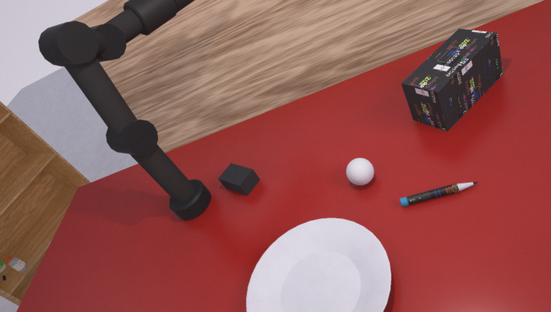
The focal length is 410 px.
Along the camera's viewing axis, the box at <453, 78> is 57 cm out.
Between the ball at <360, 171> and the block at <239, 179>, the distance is 22 cm.
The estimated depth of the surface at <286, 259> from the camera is 56 cm.
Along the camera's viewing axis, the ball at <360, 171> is 58 cm out.
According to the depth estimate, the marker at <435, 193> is 53 cm from the camera.
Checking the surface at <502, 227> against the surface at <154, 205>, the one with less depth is the surface at <502, 227>.
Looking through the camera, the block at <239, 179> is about 70 cm away.
